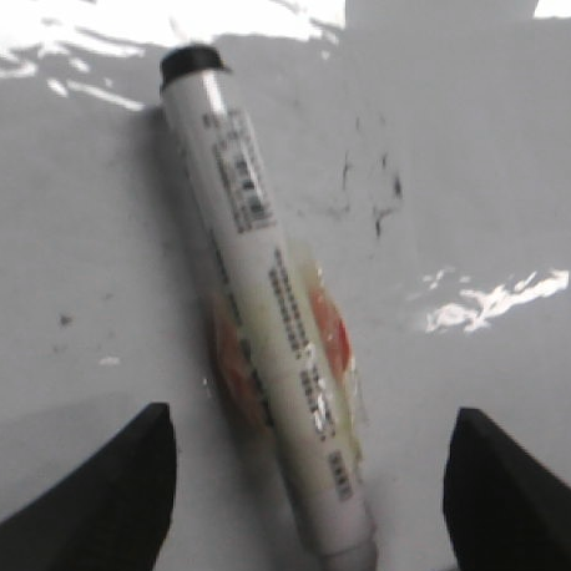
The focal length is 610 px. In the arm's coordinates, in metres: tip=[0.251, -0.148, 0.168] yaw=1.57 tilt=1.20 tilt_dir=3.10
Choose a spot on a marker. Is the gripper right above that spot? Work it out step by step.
Marker: at (272, 329)
Where the gripper would land: (304, 483)
Offset right in the picture ≈ -0.010 m
Offset up in the picture ≈ 0.021 m
Picture right, in the arm's axes = (cos(yaw), sin(yaw)) = (cos(1.57), sin(1.57)) = (0.001, 1.000)
Picture up, in the arm's axes = (-sin(yaw), cos(yaw)) = (-1.000, 0.001)
Move = offset right × picture right + offset up × picture up = -0.010 × (0.001, 1.000) + 0.021 × (-1.000, 0.001) = (-0.021, -0.010) m
New position = tip + move = (0.251, -0.148) + (-0.021, -0.010) = (0.230, -0.158) m
Distance to move = √((-0.021)² + (-0.010)²) = 0.023 m
Lined up (within 0.02 m)? 0.023 ≥ 0.02, so no
